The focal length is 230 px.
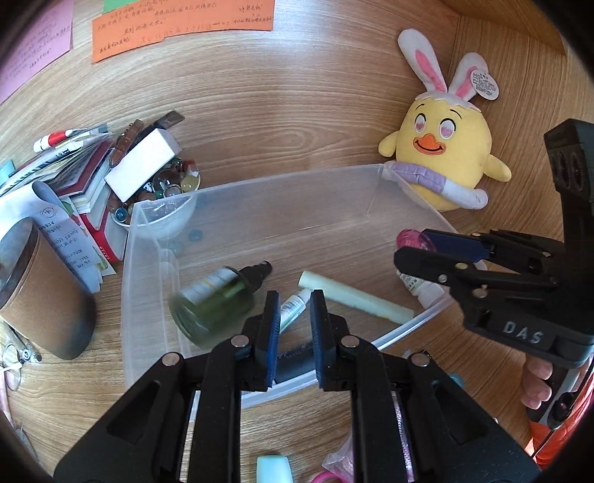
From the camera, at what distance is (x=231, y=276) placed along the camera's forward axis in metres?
0.161

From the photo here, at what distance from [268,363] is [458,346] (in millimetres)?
207

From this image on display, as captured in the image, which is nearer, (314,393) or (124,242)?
(314,393)

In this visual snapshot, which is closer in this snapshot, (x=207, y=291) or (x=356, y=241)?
(x=207, y=291)

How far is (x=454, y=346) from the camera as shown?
0.545ft

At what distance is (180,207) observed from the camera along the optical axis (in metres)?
0.177

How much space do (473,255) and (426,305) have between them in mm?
79

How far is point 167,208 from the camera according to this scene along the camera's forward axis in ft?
0.564

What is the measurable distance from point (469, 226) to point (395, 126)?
0.209m

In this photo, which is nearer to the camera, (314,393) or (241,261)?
(314,393)

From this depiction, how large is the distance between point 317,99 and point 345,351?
0.957 ft

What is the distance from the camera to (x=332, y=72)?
9.21 inches

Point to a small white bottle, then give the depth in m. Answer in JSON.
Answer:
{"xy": [420, 288], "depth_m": 0.187}

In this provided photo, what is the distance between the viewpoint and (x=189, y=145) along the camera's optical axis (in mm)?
239

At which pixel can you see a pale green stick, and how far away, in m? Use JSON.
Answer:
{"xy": [356, 297], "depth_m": 0.183}

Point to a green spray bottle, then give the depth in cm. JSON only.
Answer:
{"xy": [212, 301], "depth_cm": 14.5}

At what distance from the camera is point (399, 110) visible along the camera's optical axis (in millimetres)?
304

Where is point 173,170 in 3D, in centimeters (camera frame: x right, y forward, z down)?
(-13.2, 21.1, -7.4)

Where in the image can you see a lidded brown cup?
[41,297]

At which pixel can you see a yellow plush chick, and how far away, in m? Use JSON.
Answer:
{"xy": [446, 149], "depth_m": 0.226}

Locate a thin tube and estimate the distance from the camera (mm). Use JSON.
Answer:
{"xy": [293, 307], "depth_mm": 177}

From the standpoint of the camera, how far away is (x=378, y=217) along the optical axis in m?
0.266

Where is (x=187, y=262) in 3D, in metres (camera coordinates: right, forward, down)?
(-0.110, 0.211, 0.023)
